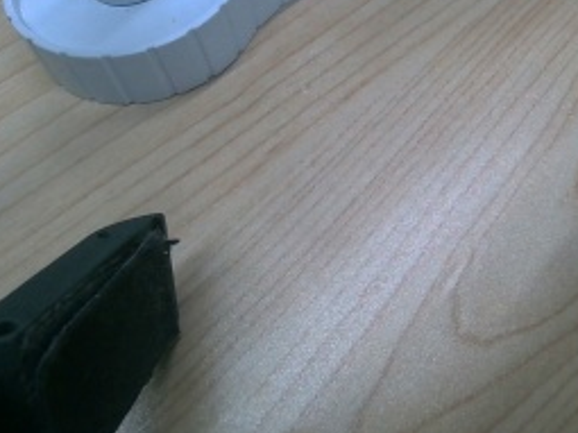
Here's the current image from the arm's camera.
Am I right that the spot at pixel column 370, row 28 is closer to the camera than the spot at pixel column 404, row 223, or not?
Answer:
no
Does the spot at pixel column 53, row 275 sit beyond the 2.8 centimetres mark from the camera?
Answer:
yes
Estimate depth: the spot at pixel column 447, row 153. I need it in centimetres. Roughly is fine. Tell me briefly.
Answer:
The camera sees the spot at pixel column 447, row 153 at a depth of 11 centimetres.
